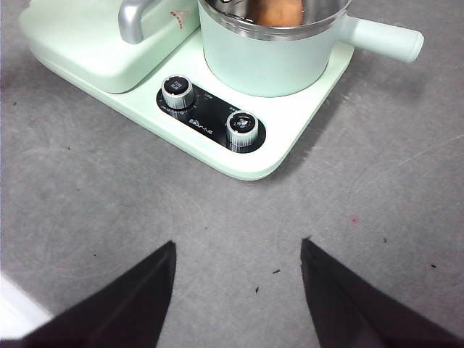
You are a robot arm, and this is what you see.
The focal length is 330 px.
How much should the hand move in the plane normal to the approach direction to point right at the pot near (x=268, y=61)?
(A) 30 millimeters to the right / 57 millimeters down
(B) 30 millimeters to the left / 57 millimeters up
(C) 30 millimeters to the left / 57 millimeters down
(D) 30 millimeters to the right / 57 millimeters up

(D)

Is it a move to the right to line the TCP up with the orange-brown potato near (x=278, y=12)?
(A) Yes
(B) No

(A)

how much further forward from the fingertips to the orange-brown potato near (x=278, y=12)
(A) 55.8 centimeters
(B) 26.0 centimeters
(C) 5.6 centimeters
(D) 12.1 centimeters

(B)

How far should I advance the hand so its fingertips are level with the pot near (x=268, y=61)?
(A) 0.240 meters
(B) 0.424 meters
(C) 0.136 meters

(A)

